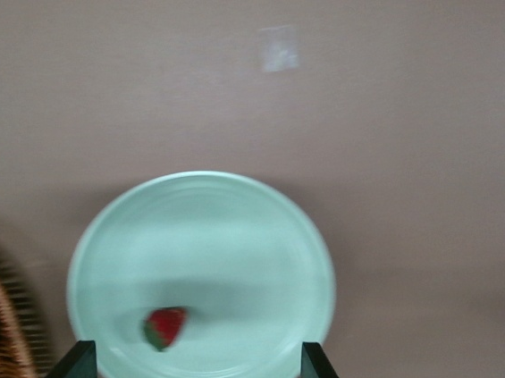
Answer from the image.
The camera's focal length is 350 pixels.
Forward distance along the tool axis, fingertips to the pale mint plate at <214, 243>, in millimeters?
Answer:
109mm
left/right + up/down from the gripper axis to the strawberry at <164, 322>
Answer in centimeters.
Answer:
left by 3.3cm, down by 2.4cm
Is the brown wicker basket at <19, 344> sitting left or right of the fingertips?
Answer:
left
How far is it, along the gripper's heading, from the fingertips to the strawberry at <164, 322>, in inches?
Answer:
3.7in
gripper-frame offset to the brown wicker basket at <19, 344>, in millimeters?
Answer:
left by 137mm, down by 37mm, forward by 83mm
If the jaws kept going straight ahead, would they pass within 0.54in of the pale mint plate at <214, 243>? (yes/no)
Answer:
no
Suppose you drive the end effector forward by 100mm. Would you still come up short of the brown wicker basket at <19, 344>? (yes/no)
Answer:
no
